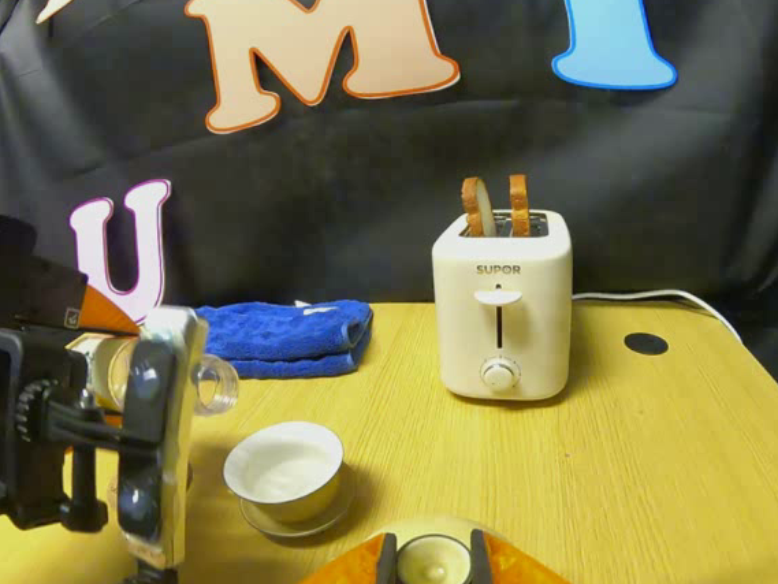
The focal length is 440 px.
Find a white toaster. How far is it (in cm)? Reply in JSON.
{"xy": [505, 276], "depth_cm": 34.7}
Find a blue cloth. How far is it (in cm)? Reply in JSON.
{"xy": [279, 341], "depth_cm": 50.9}
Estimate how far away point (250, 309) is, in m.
0.656
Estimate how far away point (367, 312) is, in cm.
62.2
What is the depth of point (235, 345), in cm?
51.0
